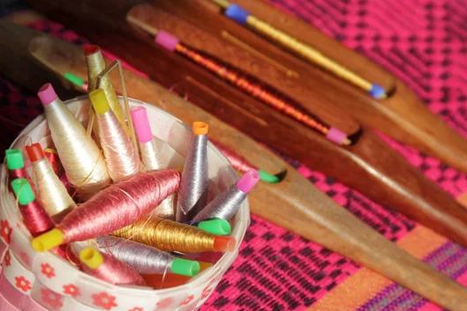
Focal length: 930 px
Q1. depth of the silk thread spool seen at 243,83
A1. 49.0 cm.

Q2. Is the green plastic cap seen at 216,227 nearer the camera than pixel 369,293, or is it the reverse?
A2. The green plastic cap seen at 216,227.

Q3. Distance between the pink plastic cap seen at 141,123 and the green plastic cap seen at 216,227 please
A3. 5.5 cm.

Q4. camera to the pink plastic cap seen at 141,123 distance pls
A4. 38.4 cm.

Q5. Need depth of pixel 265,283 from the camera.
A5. 44.9 cm.

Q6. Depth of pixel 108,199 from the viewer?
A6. 36.3 cm.

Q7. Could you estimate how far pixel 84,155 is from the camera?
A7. 37.6 cm.

